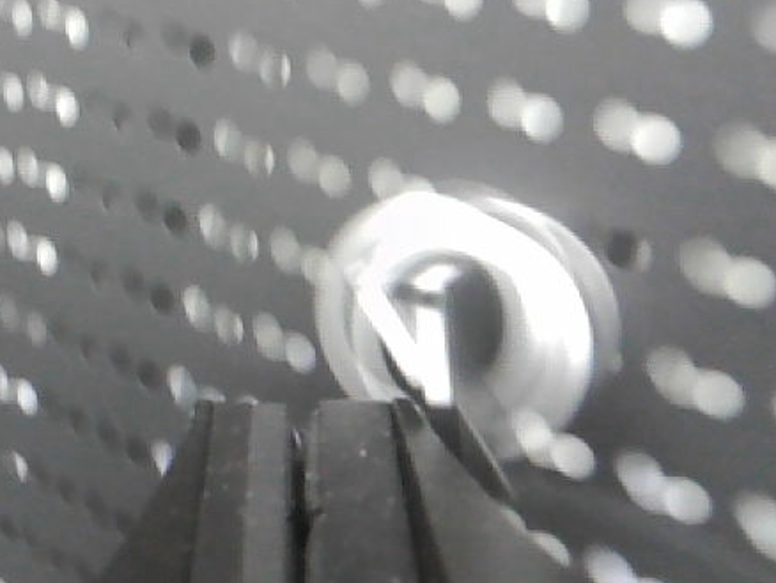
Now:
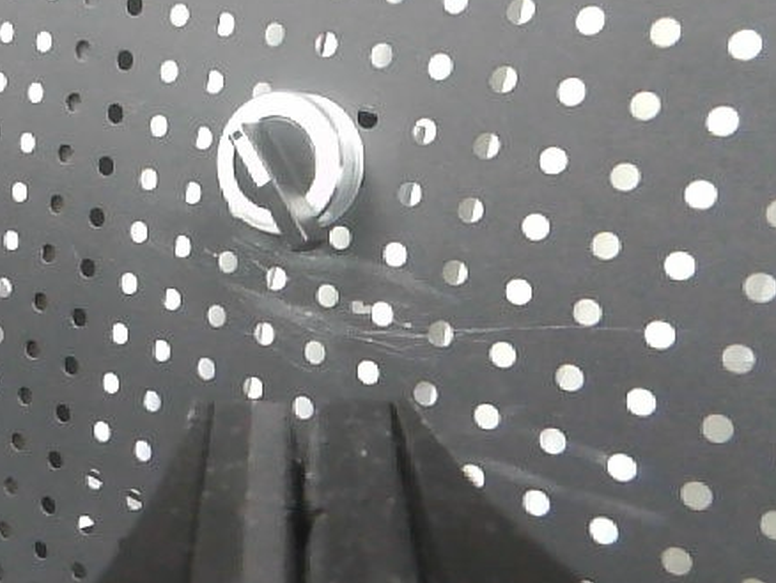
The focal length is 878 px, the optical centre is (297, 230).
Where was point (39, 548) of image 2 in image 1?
out of view
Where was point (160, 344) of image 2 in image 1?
hidden
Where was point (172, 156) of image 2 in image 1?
[260, 289]
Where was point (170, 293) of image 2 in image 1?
hidden
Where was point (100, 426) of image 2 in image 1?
out of view
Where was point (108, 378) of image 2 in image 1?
hidden
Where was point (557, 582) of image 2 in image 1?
on the gripper
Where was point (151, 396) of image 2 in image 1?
out of view
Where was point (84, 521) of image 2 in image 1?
out of view
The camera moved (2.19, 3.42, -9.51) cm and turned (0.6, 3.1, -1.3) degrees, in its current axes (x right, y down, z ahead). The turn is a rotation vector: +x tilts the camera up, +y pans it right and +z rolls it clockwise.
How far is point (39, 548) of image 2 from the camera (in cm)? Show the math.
Match in image 1: out of view, so can't triangulate
Estimated depth ≈ 30.5 cm
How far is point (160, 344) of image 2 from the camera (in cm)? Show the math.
Match in image 1: hidden, so can't triangulate
Estimated depth ≈ 27.5 cm
